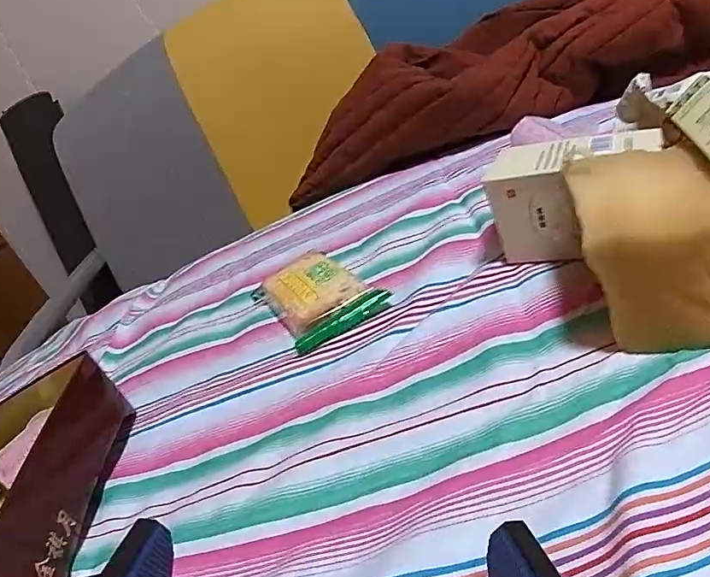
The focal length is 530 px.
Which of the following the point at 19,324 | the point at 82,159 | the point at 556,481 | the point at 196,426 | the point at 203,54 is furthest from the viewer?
the point at 19,324

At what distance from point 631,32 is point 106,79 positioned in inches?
41.12

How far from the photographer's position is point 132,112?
1.028 meters

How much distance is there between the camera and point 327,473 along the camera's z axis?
0.673 ft

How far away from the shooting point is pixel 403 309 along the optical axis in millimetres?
288

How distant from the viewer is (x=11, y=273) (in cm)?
139.9

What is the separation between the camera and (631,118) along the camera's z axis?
0.269m

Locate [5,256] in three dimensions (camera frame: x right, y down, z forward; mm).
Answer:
(-1091, -147, 1401)

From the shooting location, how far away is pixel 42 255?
1470mm

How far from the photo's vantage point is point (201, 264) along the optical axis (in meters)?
0.516

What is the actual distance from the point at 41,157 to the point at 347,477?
131.4 cm

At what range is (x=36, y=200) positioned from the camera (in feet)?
3.948

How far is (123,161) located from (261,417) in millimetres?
988

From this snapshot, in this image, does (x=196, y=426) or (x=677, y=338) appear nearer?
(x=677, y=338)

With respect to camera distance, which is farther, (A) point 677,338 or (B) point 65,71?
(B) point 65,71

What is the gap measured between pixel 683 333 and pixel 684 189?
5.5 cm

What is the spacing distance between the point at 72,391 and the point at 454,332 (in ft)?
0.704

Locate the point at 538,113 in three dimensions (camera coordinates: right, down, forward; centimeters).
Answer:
(16.7, -16.6, 44.7)

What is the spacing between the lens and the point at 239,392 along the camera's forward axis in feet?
0.943

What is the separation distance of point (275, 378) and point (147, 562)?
196 mm

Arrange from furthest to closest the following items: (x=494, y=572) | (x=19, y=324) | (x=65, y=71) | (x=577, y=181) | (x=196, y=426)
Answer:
(x=19, y=324), (x=65, y=71), (x=196, y=426), (x=577, y=181), (x=494, y=572)

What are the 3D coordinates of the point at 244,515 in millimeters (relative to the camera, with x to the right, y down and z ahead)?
(-46, 93, 201)

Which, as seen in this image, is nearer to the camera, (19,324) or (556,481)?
(556,481)
